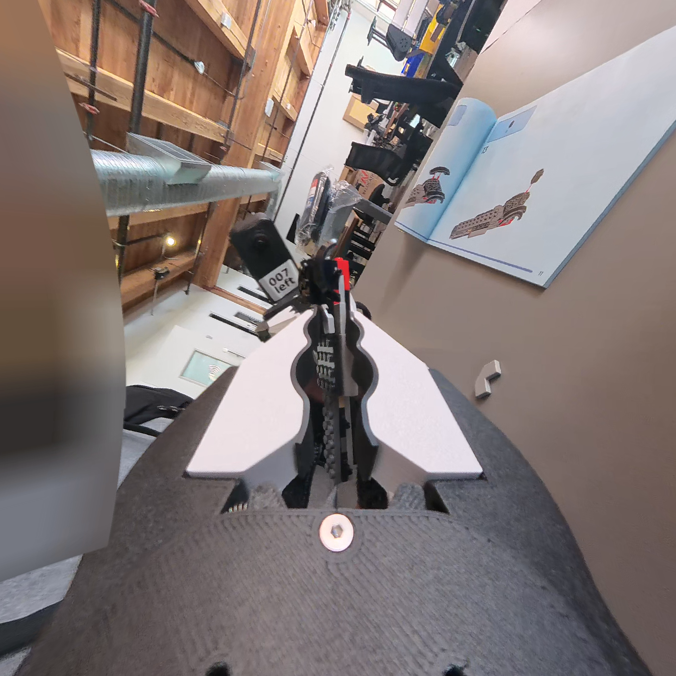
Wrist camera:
### Guess how far the spot at pixel [352, 191] is from the lens. Reply in plain English.
From the viewpoint of this photo, the spot at pixel [352, 191] is 65.7 inches away.

### Say the depth of the spot at pixel [487, 598]. Reply in plain English.
The distance from the camera to the spot at pixel [487, 598] is 1.7 inches.

### what depth is the model at [329, 360] at
Reply in plain English.
From the look of it, the model at [329, 360] is 5.7 inches from the camera.

### Which object lies further away from the lens, the spot at pixel [120, 25] or the spot at pixel [543, 116]? Reply in plain English.
Of the spot at pixel [120, 25] and the spot at pixel [543, 116], the more remote from the camera is the spot at pixel [120, 25].

